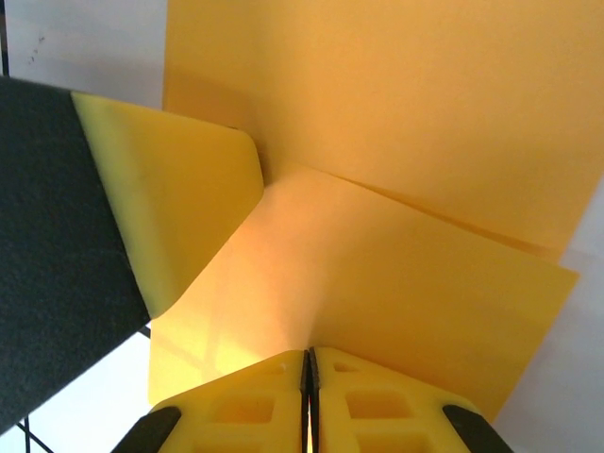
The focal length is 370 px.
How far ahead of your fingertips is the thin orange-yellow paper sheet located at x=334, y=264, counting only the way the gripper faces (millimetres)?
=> approx. 5mm
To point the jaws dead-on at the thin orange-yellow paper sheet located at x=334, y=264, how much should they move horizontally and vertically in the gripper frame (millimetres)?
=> 5mm right; 27mm up
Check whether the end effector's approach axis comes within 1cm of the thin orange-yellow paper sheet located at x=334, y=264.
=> no
